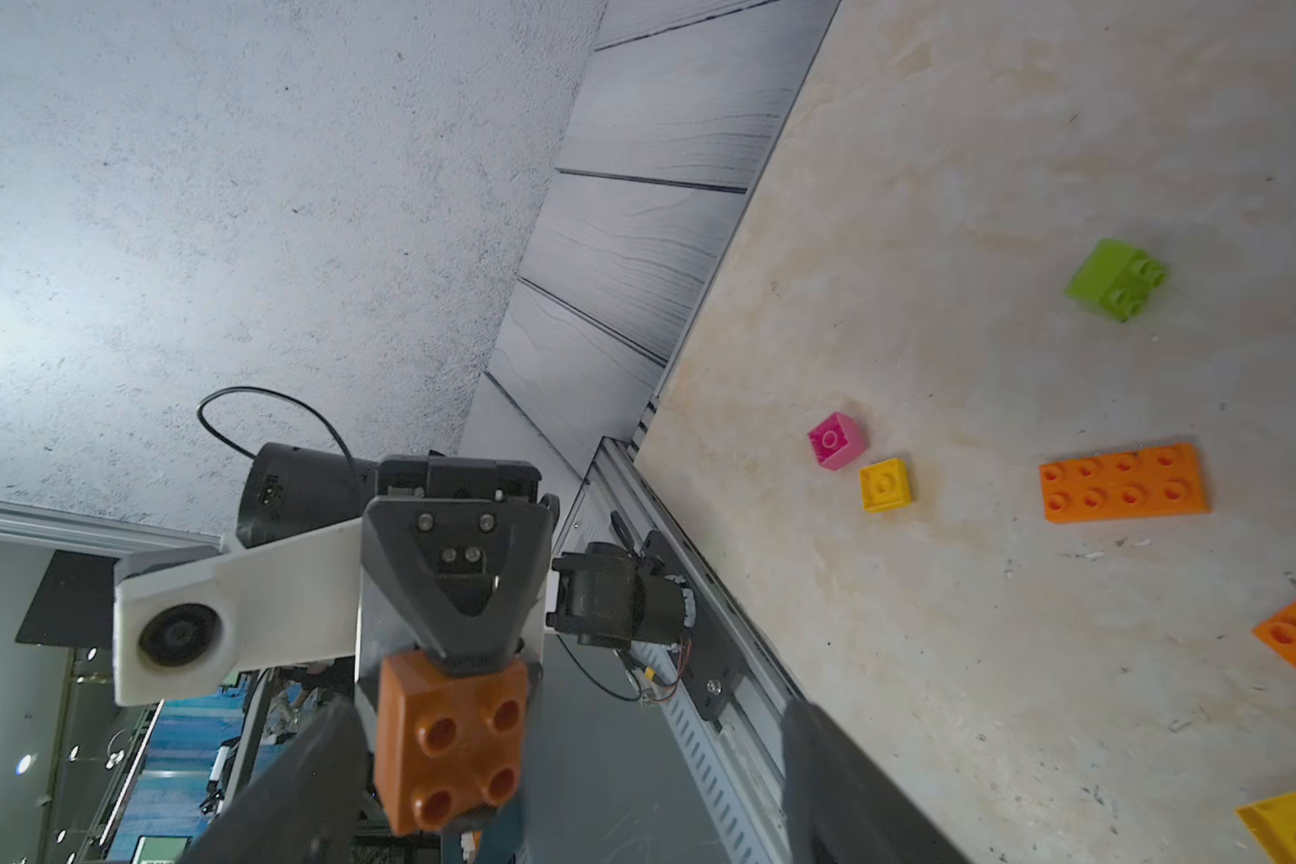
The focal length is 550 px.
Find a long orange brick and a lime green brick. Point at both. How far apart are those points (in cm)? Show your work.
Long orange brick: pixel (1123, 479), depth ≈ 29.1 cm
Lime green brick: pixel (1116, 279), depth ≈ 29.7 cm
Gap in the image plane ≈ 10.0 cm
Depth gap = 29.7 - 29.1 = 0.6 cm
Straight-line distance = √(gap in the image plane² + depth gap²) = √(10.0² + 0.6²) = 10.0 cm
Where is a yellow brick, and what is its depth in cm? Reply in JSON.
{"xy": [886, 487], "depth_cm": 40.8}
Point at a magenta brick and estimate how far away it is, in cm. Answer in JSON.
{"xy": [838, 438], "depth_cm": 44.5}
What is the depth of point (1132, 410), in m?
0.300
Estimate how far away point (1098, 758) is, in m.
0.278
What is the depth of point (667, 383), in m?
0.726
